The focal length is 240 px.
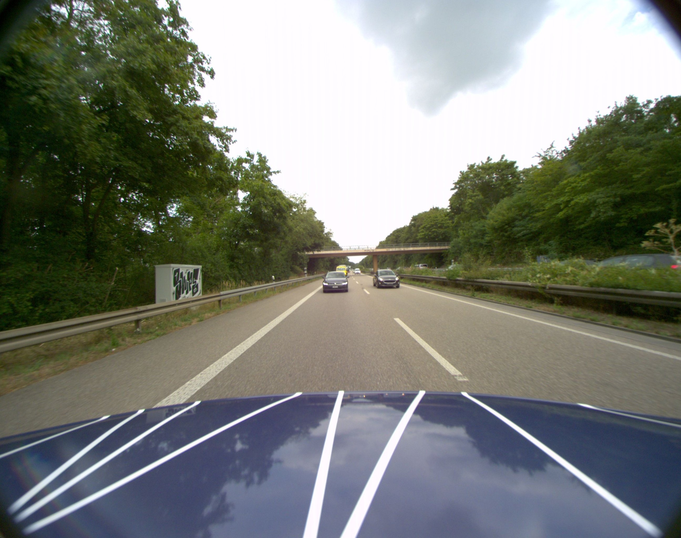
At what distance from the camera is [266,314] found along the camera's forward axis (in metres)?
9.41

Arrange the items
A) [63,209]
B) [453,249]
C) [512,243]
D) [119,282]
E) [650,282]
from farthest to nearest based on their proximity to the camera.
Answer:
[453,249] > [512,243] > [119,282] > [63,209] > [650,282]

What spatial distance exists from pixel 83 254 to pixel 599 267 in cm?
1928

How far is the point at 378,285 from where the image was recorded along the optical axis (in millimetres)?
20322

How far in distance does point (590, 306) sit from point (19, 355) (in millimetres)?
13452

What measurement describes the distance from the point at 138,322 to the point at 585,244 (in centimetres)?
3691

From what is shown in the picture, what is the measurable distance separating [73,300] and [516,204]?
41.7 meters

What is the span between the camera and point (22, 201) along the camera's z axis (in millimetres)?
6252

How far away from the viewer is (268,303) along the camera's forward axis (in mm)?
12719

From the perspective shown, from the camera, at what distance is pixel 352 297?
13605 millimetres

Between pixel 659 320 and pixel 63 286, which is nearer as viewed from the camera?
pixel 659 320

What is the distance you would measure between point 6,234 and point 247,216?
38.8ft

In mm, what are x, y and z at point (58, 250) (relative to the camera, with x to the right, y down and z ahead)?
(-8009, -589, 6751)

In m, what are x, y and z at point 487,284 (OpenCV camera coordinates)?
(6.83, 0.62, 11.20)

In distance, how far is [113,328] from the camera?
527 centimetres

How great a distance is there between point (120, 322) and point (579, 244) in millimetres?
36292

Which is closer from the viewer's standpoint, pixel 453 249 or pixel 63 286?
pixel 63 286

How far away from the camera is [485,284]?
37.3 feet

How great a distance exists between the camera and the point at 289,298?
14.8 metres

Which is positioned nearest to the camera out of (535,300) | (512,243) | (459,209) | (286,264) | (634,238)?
(535,300)

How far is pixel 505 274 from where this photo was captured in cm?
1171

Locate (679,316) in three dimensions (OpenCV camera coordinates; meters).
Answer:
(7.31, 0.96, 5.18)

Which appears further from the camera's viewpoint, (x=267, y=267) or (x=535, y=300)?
(x=267, y=267)
